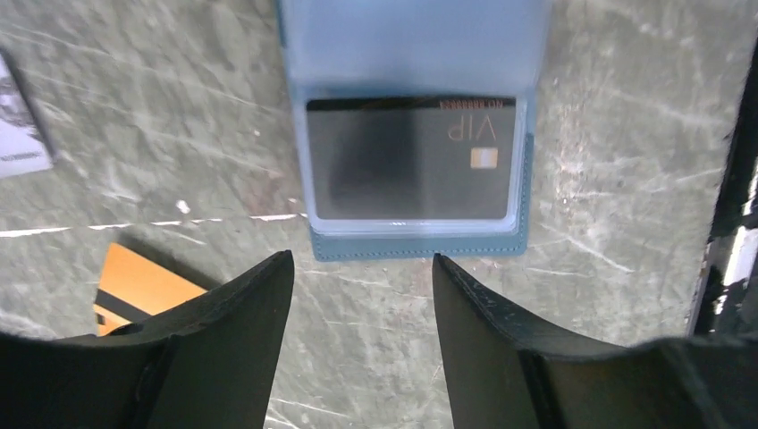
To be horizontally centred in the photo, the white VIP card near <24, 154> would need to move right.
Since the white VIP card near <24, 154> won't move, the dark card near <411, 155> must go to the left in the image to meet it.
